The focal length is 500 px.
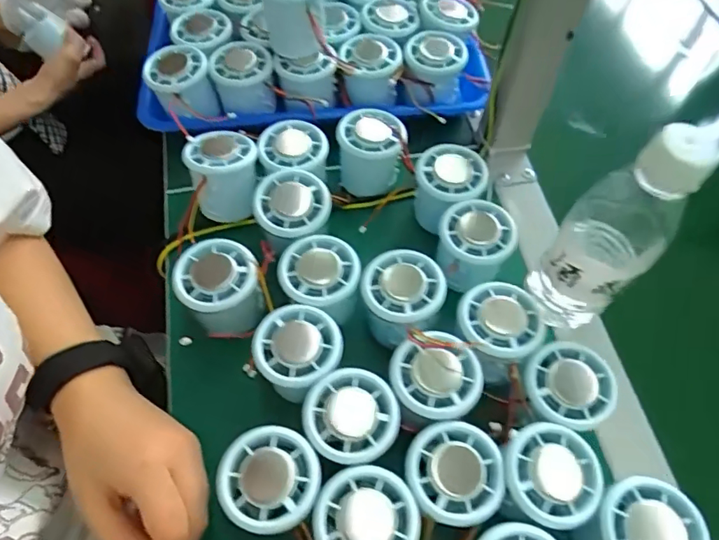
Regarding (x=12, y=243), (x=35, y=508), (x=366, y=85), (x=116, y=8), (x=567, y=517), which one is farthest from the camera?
(x=116, y=8)

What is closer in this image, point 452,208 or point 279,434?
point 279,434

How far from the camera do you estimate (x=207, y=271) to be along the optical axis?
360mm

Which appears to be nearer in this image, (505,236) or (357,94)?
(505,236)

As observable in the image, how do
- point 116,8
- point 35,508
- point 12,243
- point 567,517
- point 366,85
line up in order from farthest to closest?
1. point 116,8
2. point 366,85
3. point 12,243
4. point 35,508
5. point 567,517

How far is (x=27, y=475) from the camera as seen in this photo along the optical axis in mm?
333

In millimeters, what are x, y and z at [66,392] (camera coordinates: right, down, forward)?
(-183, 77, 316)

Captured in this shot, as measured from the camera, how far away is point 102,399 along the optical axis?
31.5 cm

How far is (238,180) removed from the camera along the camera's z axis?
401mm

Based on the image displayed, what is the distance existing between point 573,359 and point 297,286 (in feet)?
0.626

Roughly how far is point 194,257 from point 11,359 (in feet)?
0.408

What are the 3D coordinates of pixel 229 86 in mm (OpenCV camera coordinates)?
(-116, -164, 458)

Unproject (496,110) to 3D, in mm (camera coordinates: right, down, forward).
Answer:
(118, -137, 437)

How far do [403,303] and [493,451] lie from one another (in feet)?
0.354

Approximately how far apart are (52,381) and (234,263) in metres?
0.138

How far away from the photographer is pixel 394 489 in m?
0.282

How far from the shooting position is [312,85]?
17.88 inches

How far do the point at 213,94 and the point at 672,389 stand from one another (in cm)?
54.1

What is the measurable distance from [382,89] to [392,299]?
0.221 m

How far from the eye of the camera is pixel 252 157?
40.8 centimetres

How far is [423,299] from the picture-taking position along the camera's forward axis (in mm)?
343

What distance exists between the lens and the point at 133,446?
0.951 feet

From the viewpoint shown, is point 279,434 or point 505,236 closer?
point 279,434
